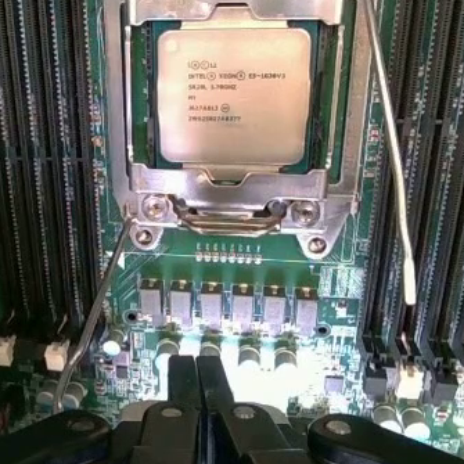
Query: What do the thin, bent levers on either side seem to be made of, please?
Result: They seem to be made of metal.
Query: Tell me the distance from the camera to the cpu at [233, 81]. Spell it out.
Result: one hundred fifty-four millimetres
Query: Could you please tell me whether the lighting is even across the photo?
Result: No, there is a bright, washed-out glare near the bottom centre, while the sides are darker.
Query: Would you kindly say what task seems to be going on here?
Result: A gripper seems to be working over a computer motherboard, perhaps to install or remove the processor or handle its socket levers.
